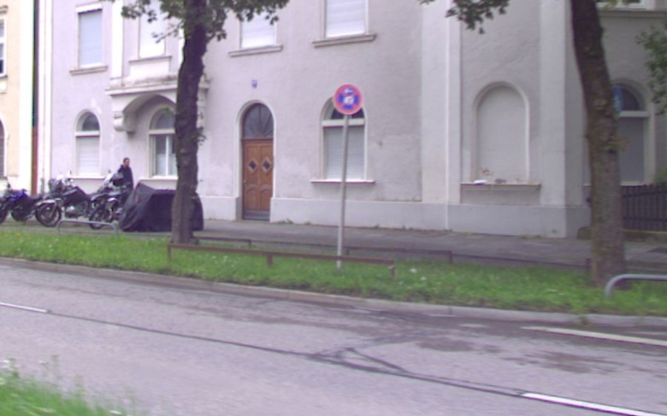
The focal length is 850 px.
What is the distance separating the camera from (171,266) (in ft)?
42.5

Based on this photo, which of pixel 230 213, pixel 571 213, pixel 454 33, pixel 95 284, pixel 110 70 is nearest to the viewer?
pixel 95 284

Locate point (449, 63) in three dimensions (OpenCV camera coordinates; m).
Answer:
(2.69, -3.34, 20.58)

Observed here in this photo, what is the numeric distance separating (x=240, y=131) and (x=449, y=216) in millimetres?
7199

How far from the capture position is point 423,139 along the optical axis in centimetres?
2116

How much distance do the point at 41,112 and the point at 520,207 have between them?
1805 centimetres

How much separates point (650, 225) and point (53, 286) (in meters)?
13.2

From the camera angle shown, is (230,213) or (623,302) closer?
(623,302)

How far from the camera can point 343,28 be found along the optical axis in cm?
2259

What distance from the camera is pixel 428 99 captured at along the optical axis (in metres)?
21.1

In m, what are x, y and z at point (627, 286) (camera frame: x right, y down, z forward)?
(3.73, 0.96, 11.64)

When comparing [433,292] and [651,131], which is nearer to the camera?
[433,292]

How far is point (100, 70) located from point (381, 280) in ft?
64.1

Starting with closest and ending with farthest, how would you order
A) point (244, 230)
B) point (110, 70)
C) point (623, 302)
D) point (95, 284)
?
point (623, 302) → point (95, 284) → point (244, 230) → point (110, 70)

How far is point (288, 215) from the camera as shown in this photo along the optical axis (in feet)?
77.3

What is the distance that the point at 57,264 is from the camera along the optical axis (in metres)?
13.9

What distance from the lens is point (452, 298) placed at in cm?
1024

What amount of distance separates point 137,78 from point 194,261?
1337 cm

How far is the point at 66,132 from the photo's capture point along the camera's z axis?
2907cm

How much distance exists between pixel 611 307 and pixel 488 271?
4.00 m

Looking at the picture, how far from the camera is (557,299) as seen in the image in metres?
10.1

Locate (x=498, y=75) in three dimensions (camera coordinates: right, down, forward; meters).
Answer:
(3.69, -2.95, 19.94)

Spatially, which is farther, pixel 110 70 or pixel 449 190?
pixel 110 70
